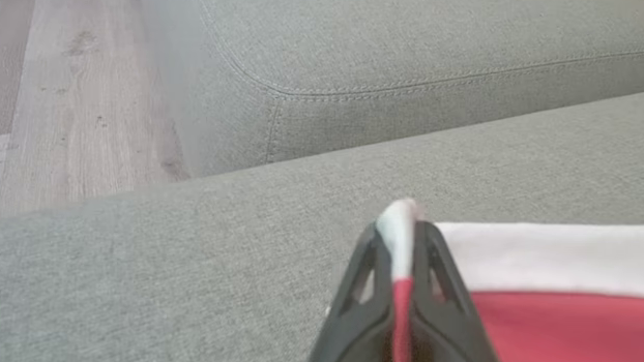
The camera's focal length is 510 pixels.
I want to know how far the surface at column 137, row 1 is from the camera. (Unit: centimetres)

149.7

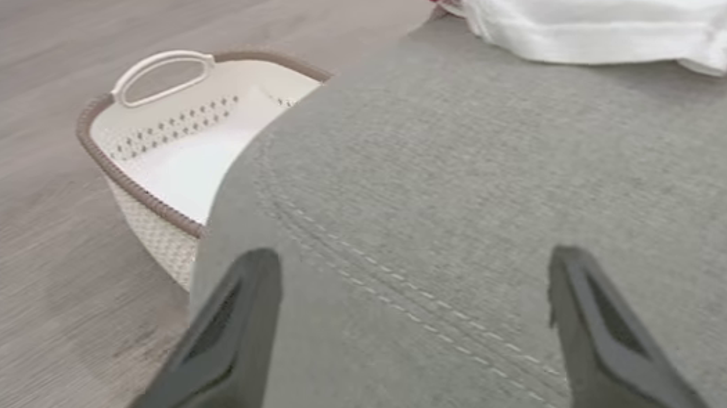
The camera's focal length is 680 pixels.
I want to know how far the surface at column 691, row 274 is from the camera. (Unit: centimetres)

19.3

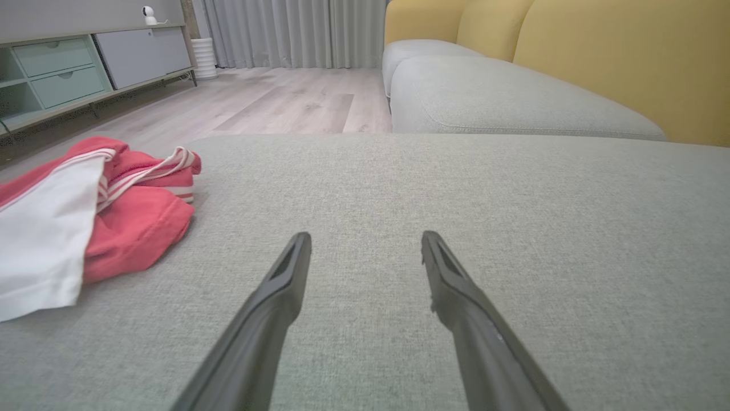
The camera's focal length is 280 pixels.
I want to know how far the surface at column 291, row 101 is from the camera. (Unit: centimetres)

202.7

